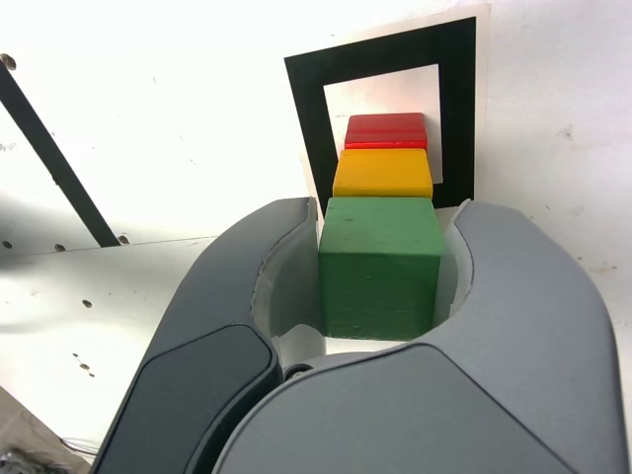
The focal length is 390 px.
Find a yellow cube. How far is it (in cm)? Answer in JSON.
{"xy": [391, 172], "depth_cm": 15.9}
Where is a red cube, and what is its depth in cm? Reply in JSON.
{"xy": [380, 130], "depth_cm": 19.7}
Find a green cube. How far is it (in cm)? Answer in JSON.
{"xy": [373, 278], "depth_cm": 11.5}
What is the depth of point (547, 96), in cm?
20.0
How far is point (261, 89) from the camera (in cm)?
21.9
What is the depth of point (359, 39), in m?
0.197
